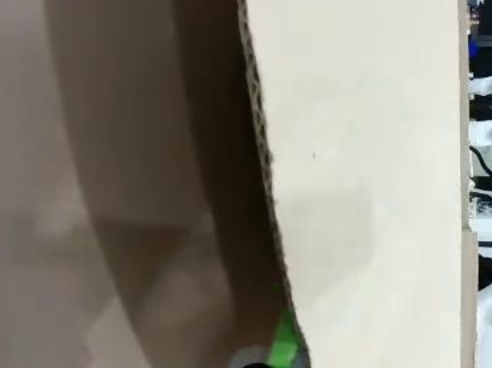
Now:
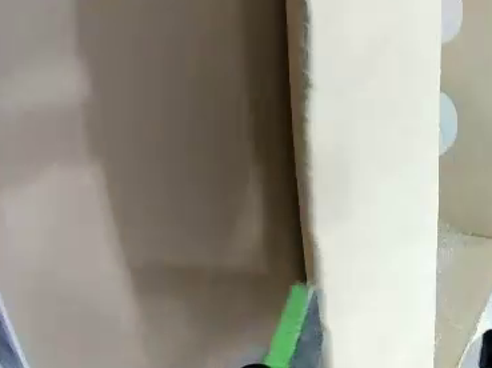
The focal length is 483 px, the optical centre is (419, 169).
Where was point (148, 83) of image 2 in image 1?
out of view
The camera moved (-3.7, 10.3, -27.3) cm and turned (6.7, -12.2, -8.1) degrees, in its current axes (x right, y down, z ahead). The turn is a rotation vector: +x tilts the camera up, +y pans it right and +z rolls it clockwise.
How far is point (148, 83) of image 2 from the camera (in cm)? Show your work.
Same point in image 1: out of view, so can't triangulate
Estimated depth: about 19.3 cm
